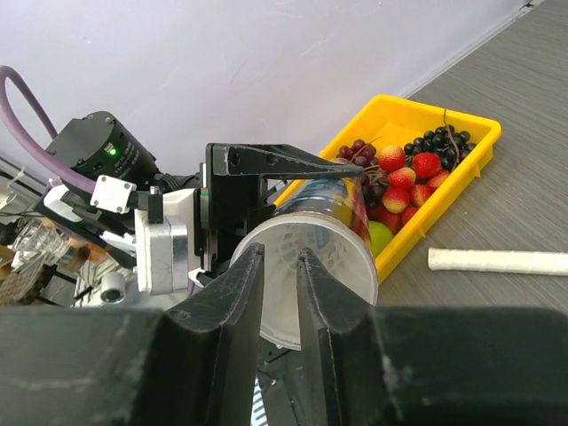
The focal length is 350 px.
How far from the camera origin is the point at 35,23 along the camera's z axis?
51.9 centimetres

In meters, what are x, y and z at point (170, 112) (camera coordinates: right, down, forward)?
(-0.218, -0.191, 0.658)

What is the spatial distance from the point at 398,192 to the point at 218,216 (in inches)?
13.13

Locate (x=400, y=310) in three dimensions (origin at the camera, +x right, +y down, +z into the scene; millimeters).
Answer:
(12, 10, 35)

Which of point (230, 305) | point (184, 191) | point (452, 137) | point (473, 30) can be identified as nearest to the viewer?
point (230, 305)

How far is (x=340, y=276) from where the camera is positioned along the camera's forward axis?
0.172 m

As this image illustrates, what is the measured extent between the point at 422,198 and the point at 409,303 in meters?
0.152

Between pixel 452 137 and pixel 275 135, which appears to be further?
pixel 275 135

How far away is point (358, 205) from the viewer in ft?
0.759

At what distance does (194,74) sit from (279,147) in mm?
424

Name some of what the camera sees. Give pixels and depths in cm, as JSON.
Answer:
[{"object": "white shuttlecock", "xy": [342, 253], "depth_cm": 16.8}]

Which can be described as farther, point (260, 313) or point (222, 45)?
point (222, 45)

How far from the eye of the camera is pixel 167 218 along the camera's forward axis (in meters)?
0.210

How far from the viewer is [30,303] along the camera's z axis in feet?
4.898

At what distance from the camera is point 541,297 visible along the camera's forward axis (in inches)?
15.51

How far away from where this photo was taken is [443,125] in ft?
1.816

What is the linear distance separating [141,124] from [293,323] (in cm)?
60.3

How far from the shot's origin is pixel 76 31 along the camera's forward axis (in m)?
0.538
